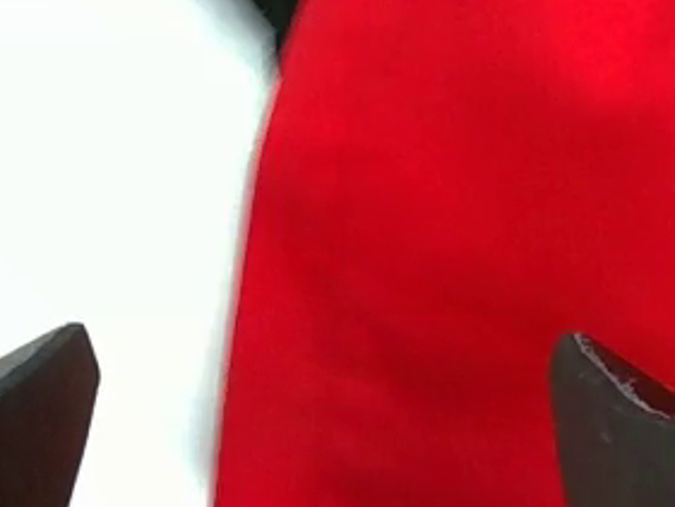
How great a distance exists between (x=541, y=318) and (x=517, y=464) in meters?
0.035

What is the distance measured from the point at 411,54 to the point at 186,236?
90mm

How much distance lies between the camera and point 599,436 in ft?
0.405

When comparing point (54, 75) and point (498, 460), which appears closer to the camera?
point (498, 460)

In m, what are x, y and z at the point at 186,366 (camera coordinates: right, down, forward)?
(-0.038, 0.028, 0.237)

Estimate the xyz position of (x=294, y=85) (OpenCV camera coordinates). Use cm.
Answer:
(-0.9, -3.3, 18.7)

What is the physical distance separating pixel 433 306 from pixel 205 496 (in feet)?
0.286

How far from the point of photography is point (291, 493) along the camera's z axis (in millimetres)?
214

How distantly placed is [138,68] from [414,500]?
128 millimetres

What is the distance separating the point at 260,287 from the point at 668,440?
0.383ft

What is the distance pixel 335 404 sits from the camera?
0.205m

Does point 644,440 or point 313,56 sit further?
point 313,56

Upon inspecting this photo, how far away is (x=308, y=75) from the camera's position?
185 millimetres

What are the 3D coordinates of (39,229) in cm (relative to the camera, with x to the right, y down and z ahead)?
(-7.6, -0.6, 24.2)

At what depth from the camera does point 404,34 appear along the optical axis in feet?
0.569

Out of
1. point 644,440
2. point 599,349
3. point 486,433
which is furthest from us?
point 486,433

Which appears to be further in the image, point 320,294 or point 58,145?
point 58,145

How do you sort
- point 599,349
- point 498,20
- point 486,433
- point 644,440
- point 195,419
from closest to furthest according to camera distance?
point 644,440 → point 599,349 → point 498,20 → point 486,433 → point 195,419

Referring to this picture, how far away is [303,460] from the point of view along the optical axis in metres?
0.211

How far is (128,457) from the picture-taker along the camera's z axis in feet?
0.776

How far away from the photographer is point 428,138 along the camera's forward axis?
175mm

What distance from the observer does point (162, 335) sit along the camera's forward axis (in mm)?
238

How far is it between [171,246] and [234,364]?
43 mm
